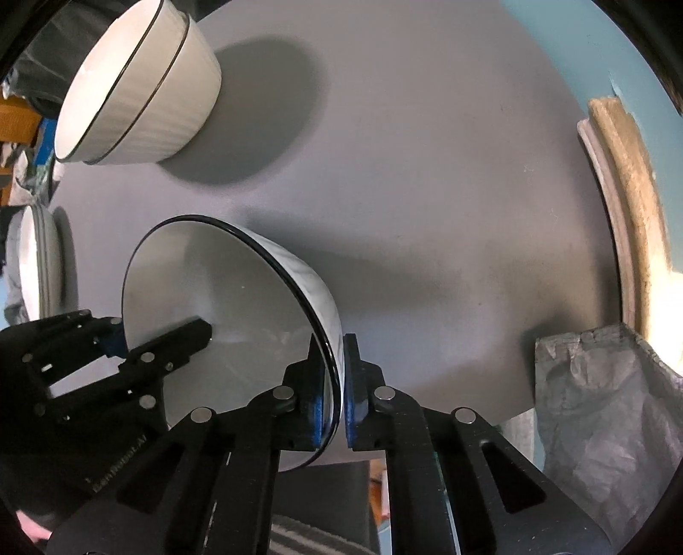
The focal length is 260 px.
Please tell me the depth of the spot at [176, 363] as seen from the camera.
121 mm
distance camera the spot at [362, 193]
141 mm
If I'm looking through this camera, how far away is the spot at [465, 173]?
126 mm
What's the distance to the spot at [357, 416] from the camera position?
71 mm
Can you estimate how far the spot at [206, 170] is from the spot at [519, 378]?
257 mm
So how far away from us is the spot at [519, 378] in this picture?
135 mm
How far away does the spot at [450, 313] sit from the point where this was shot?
140 mm
